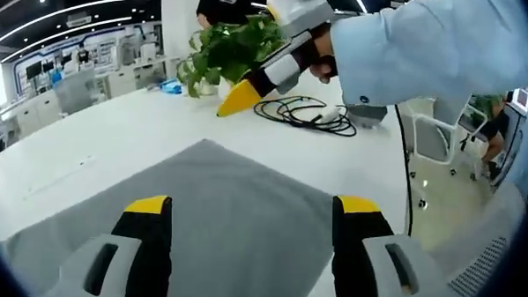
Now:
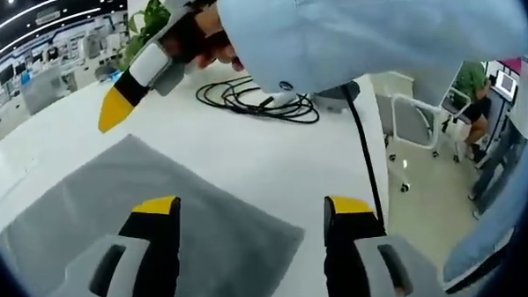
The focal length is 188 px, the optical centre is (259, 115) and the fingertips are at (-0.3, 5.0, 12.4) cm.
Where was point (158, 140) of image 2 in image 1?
[232, 144]
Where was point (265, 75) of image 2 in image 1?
[353, 90]
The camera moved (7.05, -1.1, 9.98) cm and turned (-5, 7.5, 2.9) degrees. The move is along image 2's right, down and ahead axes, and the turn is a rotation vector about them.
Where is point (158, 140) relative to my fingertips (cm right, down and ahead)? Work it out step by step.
Same point in image 1: (232, 144)
Lens distortion: too large to triangulate
Depth ≈ 30.1 cm
Right of the camera ≈ -18.3 cm
Down from the camera ≈ 4.6 cm
Offset = (right, down, depth) − fingertips = (-18.3, 4.6, 30.1) − (-0.3, 5.0, 12.4) = (-18.0, -0.4, 17.7) cm
Between the fingers? no
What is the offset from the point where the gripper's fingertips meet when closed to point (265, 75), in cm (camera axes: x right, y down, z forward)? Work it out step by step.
Same point in image 1: (353, 90)
Lens distortion: too large to triangulate
Depth ≈ 14.4 cm
Right of the camera = (x − centre x) × depth / focal length = (265 − 259) × 14.4 / 188 = 0.5 cm
Down from the camera = (y − centre y) × depth / focal length = (75 − 115) × 14.4 / 188 = -3.1 cm
Offset = (right, down, depth) − fingertips = (0.5, -3.1, 14.4) − (-0.3, 5.0, 12.4) = (0.8, -8.1, 2.0) cm
Between the fingers? no
